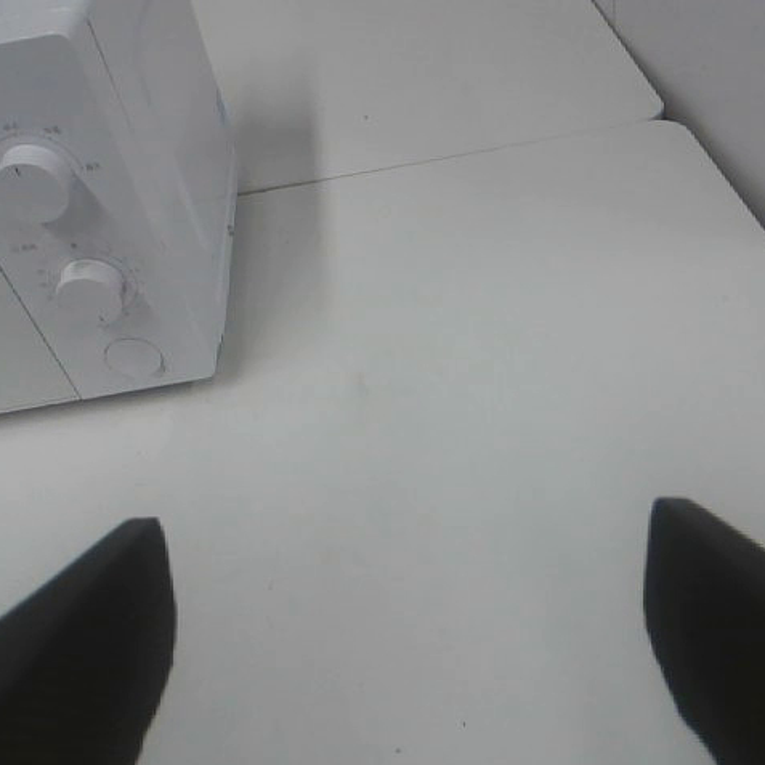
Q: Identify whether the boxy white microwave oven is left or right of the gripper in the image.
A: left
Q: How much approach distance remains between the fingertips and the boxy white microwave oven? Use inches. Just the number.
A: 12.8
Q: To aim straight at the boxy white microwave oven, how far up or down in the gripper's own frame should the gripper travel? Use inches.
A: up 0.7
